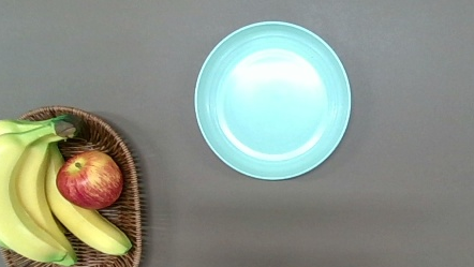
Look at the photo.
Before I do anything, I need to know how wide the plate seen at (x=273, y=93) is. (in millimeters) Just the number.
195

